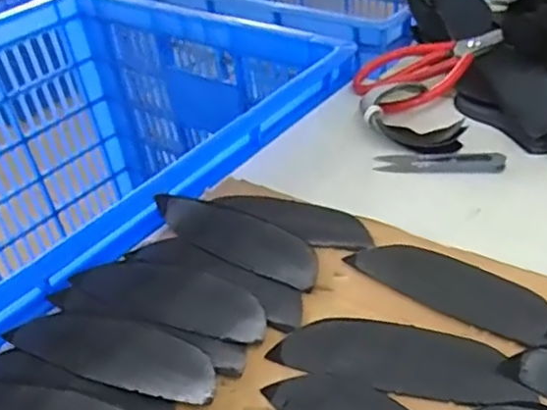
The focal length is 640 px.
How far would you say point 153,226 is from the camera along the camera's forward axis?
49.1 cm

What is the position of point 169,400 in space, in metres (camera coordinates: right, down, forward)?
(-0.057, 0.109, 0.354)

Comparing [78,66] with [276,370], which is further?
[78,66]

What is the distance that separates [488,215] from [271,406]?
0.23 meters

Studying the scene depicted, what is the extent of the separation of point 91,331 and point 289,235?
0.15 metres

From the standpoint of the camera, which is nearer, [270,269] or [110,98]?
[270,269]

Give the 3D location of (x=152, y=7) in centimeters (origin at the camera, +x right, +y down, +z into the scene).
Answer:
(-15.0, -24.7, 83.5)

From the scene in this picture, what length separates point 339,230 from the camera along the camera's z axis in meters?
0.46

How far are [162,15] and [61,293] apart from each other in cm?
48.8

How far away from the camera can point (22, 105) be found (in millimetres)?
902

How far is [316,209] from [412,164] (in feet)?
0.32

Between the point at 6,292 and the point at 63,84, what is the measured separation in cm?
58.5

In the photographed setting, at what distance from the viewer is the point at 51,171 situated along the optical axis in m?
0.97

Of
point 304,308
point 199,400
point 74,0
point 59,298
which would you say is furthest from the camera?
point 74,0

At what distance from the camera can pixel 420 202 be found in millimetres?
487

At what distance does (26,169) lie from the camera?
36.83 inches

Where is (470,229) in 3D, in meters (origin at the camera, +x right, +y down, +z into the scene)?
(0.143, 0.018, 0.458)

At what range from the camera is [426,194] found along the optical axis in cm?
49.2

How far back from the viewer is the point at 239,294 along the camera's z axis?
1.358 ft

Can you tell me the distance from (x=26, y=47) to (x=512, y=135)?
0.65 metres

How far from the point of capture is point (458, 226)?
462 millimetres

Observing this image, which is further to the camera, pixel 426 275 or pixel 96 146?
pixel 96 146

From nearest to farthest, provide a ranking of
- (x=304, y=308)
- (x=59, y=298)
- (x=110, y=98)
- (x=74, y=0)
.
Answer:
(x=304, y=308) → (x=59, y=298) → (x=74, y=0) → (x=110, y=98)
